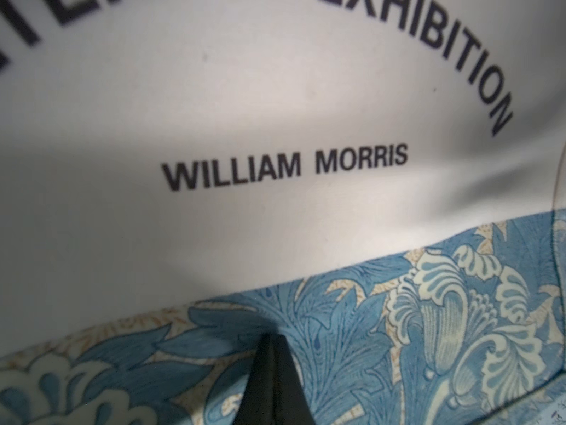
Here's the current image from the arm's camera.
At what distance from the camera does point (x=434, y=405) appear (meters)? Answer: 0.147 meters.
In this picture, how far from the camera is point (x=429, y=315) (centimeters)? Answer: 13.2 centimeters.
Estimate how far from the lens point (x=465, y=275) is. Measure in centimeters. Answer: 13.9 centimeters.
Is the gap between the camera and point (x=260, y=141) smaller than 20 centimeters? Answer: Yes.
